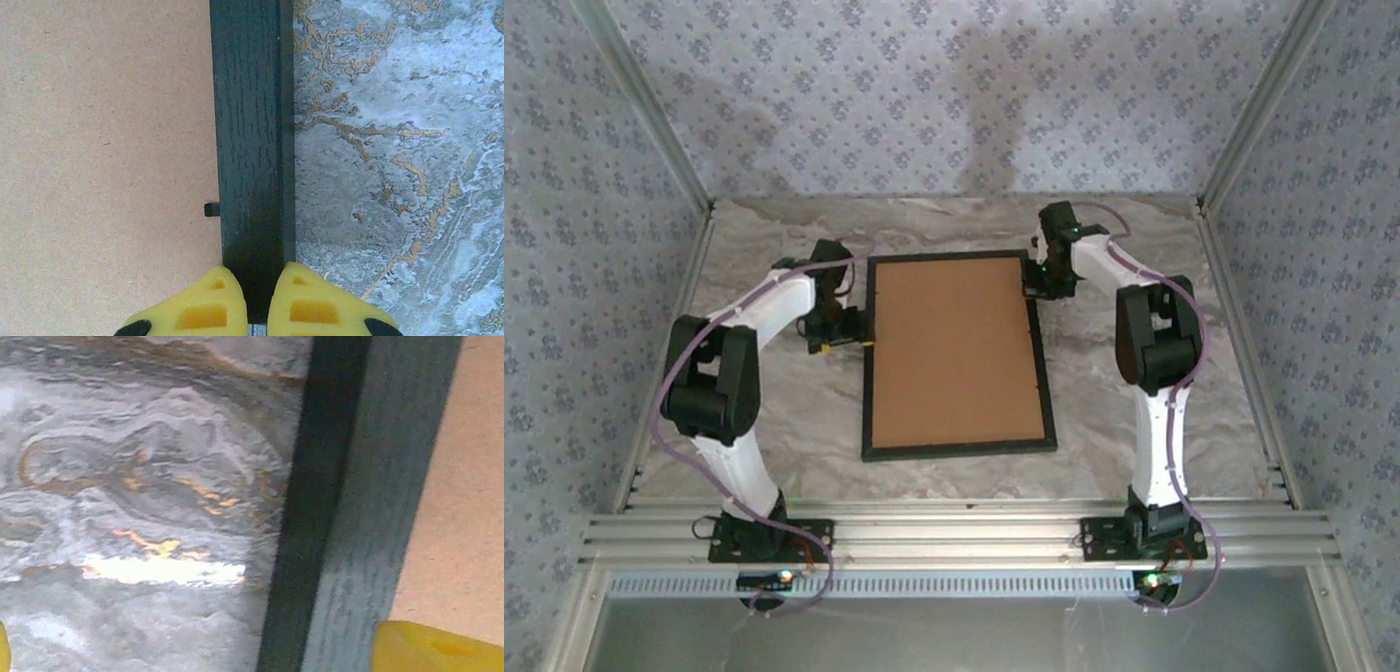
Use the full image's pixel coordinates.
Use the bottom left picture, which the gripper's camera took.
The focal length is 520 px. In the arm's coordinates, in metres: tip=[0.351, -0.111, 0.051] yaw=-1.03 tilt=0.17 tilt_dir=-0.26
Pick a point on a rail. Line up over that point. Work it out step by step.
Rail: pixel (374, 469)
Going straight down, the gripper lands at: (172, 550)
Gap right in the picture ≈ 0.039 m
Gap up in the picture ≈ 0.027 m
Picture right, in the arm's axes = (cos(yaw), sin(yaw)) = (cos(-1.03), sin(-1.03)) = (0.515, -0.857)
Picture up, in the arm's axes = (-sin(yaw), cos(yaw)) = (0.857, 0.515)
Move = gap right × picture right + gap up × picture up = 0.039 × (0.515, -0.857) + 0.027 × (0.857, 0.515) = (0.043, -0.020) m
Target = tip + move = (0.351, -0.111) + (0.043, -0.020) = (0.394, -0.131) m
Distance to move = √(0.043² + (-0.020)²) = 0.047 m
Lined up before moving (within 0.02 m)? 0.047 ≥ 0.02, so no
